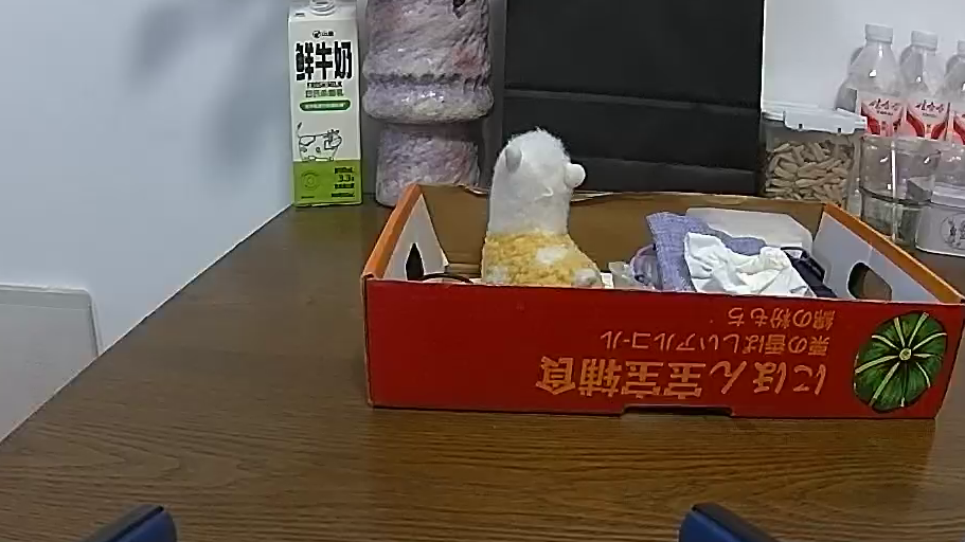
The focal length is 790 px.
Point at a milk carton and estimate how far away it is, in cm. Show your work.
Location: (326, 11)
Edge pixels: (290, 96), (358, 94)
Span in pixels = √((358 - 290)² + (96 - 94)²) = 68 px
True span ≈ 7.1 cm
Distance = focal length · true span / span in pixels = 790 · 7.1 / 68 = 82.5 cm
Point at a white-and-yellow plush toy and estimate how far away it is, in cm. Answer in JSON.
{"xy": [526, 250], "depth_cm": 49.6}
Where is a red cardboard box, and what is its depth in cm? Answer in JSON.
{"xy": [873, 349], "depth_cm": 37.3}
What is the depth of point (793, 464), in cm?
35.6
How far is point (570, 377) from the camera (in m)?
0.40
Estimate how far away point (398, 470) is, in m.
0.36
